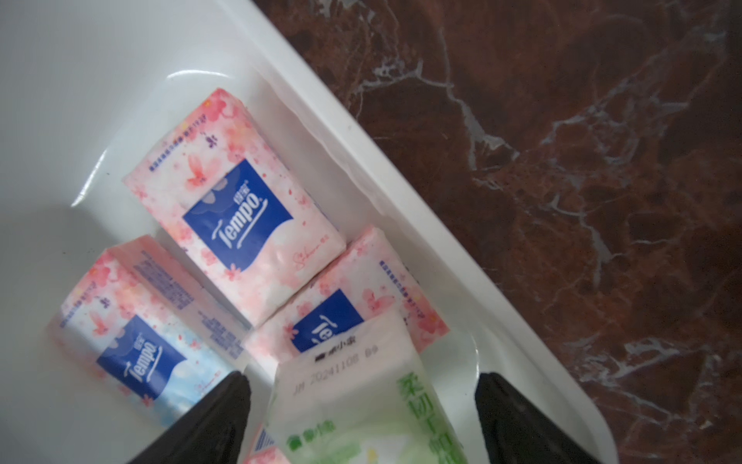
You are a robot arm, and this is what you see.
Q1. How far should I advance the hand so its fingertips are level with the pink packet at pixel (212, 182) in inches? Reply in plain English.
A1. It's 1.3in.

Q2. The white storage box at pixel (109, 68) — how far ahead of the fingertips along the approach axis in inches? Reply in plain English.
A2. Estimated 3.0in.

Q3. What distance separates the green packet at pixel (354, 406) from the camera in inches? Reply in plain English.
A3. Looks like 3.1in.

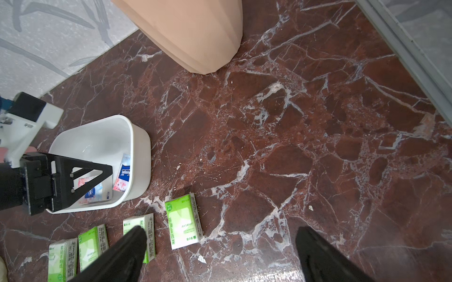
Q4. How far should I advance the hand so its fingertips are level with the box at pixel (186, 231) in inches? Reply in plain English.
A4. It's 4.4in.

